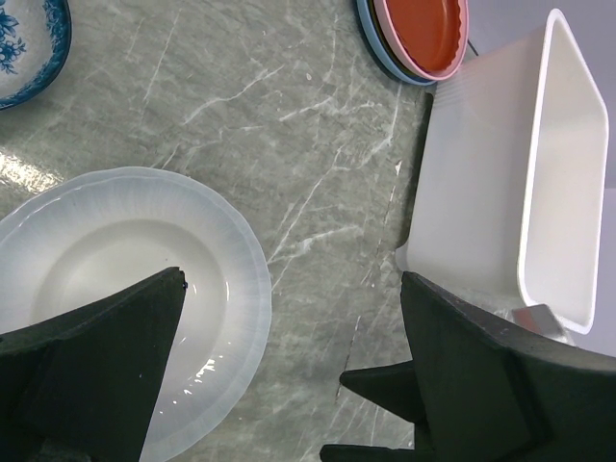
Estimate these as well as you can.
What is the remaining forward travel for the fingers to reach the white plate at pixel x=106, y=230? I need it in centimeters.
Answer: 7.9 cm.
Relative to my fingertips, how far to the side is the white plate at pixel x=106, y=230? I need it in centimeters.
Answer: 13.0 cm to the left.
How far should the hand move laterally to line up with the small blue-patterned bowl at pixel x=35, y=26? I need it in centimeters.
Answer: 16.3 cm to the left.
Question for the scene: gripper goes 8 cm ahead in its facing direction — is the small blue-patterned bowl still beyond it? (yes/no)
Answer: Yes.
